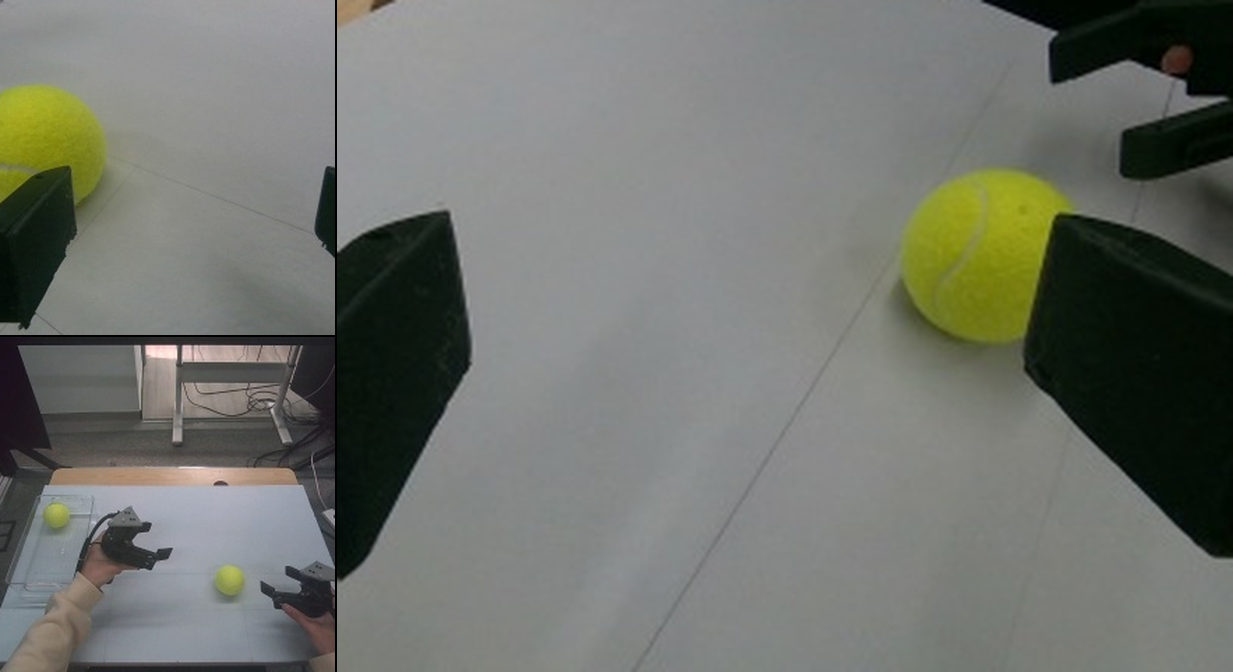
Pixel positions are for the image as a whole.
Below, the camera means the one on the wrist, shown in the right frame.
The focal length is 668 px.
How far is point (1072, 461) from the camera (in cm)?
24.8
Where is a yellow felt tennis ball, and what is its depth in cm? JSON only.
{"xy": [976, 250], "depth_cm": 23.3}
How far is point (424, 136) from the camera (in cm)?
30.3
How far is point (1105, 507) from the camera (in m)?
0.24
